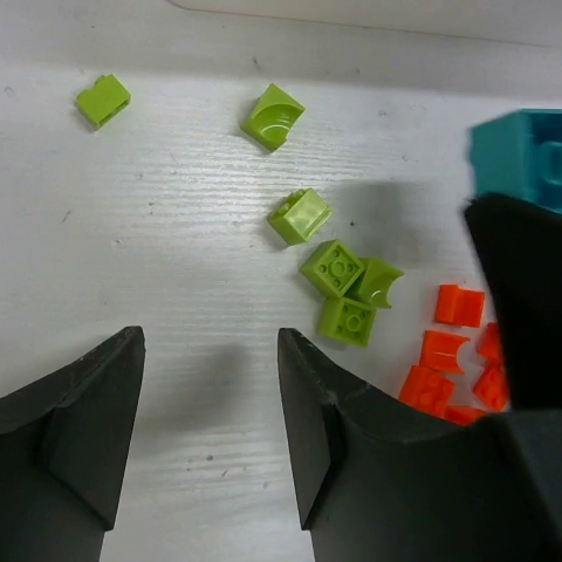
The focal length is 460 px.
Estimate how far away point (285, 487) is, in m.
0.179
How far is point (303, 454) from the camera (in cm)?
10.5
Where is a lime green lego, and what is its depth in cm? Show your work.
Position in the image: (276, 110)
Endpoints: (257, 141), (289, 96)
Span in the image = √((289 - 257)² + (141 - 96)²) = 55 px
Actual span ≈ 1.9 cm
Depth = focal length × actual span / span in the image = 460 × 1.9 / 55 = 15.9 cm
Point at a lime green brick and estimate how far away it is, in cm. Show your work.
Position in the image: (303, 213)
Endpoints: (281, 235), (319, 197)
Span in the image = √((319 - 281)² + (235 - 197)²) = 54 px
Actual span ≈ 2.0 cm
Depth = focal length × actual span / span in the image = 460 × 2.0 / 54 = 17.0 cm
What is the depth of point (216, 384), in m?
0.171
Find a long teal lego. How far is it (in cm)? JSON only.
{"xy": [532, 155], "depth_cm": 13.4}
